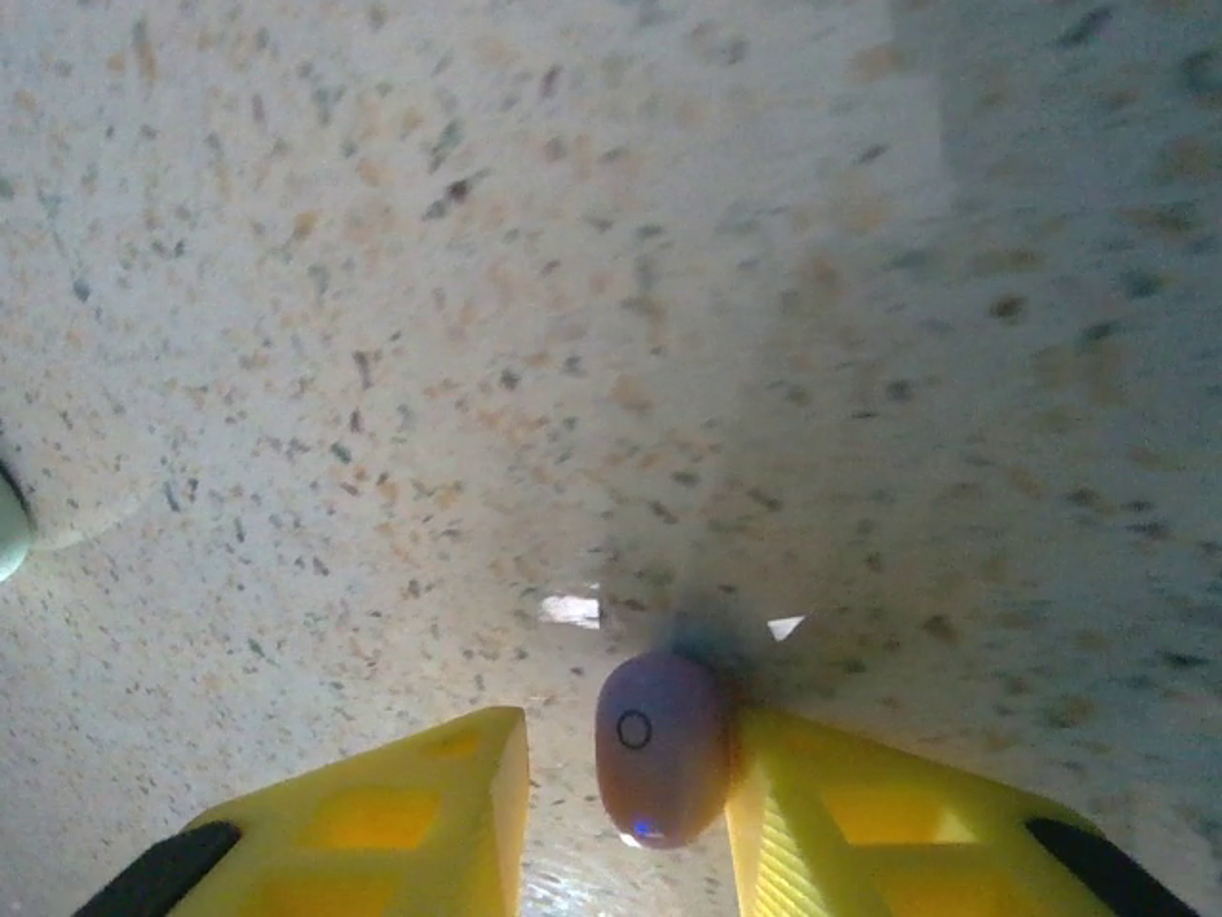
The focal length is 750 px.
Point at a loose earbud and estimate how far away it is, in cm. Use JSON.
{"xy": [659, 747], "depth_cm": 8.0}
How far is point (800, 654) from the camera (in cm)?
8.3
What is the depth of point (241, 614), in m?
0.136
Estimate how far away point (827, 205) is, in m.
0.060
